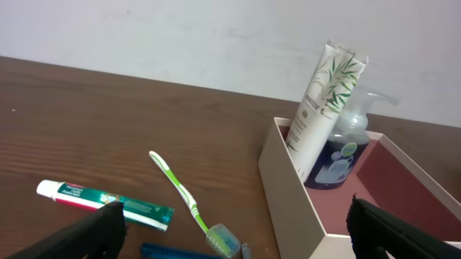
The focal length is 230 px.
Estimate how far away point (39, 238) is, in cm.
22.5
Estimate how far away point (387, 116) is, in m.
0.720
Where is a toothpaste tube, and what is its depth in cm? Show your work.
Pixel: (146, 213)
Edge pixels: (39, 184), (170, 220)
Apparent size = sqrt((170 - 39)^2 + (220 - 184)^2) = 136 px
Real size ≈ 14.8 cm
Distance from the camera = focal length * real size / apparent size = 230 * 14.8 / 136 = 25.0 cm
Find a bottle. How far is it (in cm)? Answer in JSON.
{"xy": [341, 65], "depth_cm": 25.2}
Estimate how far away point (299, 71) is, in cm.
61.1
